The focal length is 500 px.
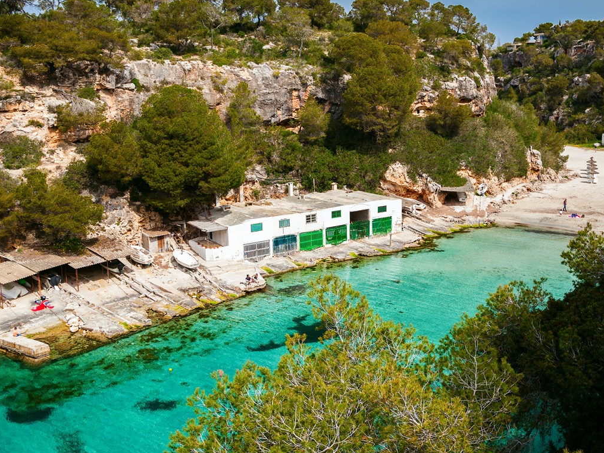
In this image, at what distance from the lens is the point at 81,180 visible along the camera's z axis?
32.2 metres

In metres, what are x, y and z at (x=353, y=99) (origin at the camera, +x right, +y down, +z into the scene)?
(4.28, -10.50, 40.88)

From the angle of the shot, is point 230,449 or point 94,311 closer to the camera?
point 230,449

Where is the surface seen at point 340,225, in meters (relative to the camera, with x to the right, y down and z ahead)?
(2.74, -0.06, 34.63)

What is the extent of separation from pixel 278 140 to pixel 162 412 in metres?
29.3

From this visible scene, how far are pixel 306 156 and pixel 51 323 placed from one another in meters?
25.0

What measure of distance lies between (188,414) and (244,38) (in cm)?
4249

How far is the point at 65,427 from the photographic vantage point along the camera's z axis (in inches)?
669

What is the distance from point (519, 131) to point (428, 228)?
81.7 feet

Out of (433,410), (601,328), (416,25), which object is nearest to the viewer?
(433,410)

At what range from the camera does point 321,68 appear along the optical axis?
47504 millimetres

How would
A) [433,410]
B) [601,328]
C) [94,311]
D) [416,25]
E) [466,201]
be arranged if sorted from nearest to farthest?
1. [433,410]
2. [601,328]
3. [94,311]
4. [466,201]
5. [416,25]

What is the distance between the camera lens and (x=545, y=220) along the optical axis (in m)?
39.8

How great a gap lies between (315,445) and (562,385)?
6.08m

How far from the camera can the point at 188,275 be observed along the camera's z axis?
28.9 metres

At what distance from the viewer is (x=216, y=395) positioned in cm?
997

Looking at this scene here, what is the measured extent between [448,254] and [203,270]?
15.8 m

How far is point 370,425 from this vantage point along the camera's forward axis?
935 cm

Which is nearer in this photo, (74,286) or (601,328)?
(601,328)

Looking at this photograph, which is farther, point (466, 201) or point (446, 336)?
point (466, 201)

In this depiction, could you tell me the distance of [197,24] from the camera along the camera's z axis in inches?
1921

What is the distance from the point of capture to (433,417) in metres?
8.82

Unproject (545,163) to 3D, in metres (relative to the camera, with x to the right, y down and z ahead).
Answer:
(27.69, -7.09, 54.34)
